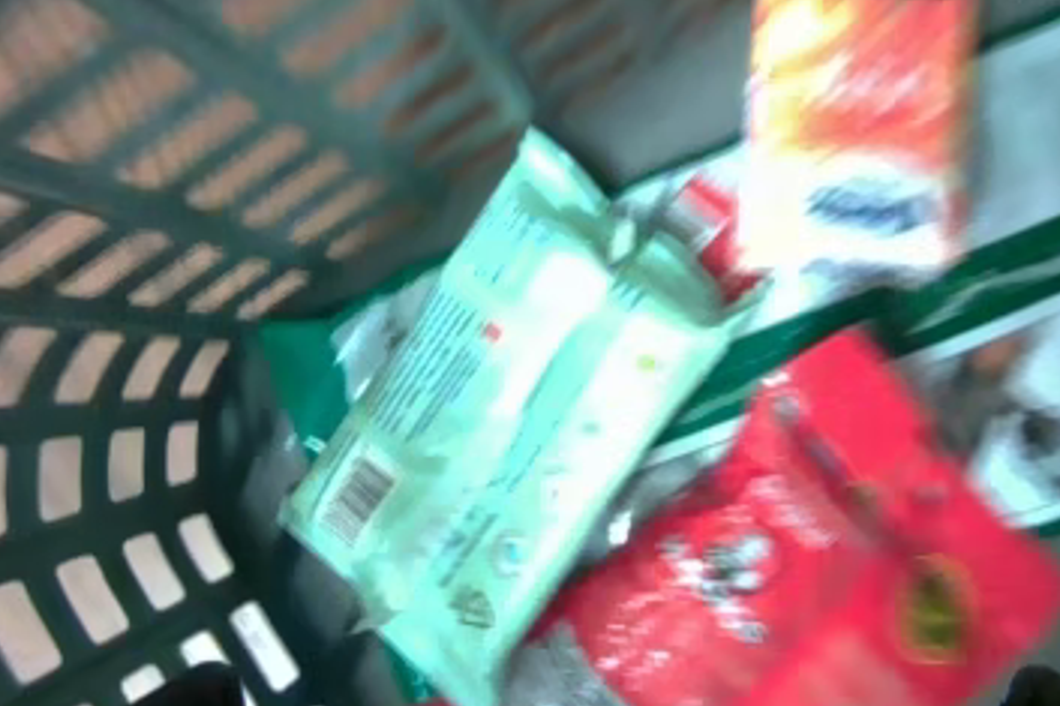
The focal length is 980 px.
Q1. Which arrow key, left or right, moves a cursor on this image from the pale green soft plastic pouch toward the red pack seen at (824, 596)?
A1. right

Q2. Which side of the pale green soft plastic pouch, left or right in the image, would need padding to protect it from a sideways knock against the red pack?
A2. right

